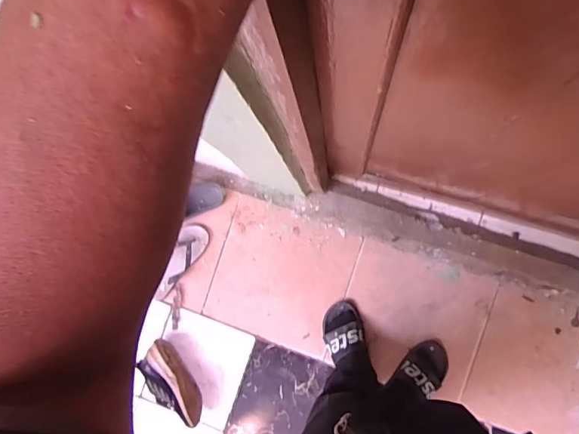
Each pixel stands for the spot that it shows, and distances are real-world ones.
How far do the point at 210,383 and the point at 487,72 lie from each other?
4.264ft

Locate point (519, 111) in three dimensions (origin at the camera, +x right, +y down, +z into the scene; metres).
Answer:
(0.704, -0.323, 1.294)

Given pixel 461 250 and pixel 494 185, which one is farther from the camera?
pixel 494 185

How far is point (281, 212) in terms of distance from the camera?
1.325 metres

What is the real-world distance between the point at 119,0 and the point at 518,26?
4.491ft

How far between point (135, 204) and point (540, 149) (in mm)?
1457

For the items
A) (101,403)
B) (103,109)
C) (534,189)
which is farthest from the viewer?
(534,189)

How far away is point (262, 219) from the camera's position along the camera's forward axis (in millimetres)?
1342

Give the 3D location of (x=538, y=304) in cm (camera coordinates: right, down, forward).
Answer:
(71.7, 25.3, 121.1)

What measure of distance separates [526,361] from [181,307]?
1065 mm

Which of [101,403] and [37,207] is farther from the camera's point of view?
[101,403]

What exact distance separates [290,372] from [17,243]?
1.290m

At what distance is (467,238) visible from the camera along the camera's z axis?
121.4 cm

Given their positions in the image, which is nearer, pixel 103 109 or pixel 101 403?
pixel 103 109

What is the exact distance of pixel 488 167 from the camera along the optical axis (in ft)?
4.512

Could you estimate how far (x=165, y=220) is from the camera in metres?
0.153

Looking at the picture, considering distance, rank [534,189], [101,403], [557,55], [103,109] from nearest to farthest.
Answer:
[103,109] → [101,403] → [557,55] → [534,189]

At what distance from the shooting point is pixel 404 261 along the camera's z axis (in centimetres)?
126.5

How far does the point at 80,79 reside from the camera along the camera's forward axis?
0.351ft

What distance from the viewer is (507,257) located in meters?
1.204

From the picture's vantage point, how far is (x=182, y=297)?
4.477 feet

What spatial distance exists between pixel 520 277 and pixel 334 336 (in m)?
0.560

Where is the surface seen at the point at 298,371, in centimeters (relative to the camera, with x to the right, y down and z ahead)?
(2.8, 48.5, 131.2)
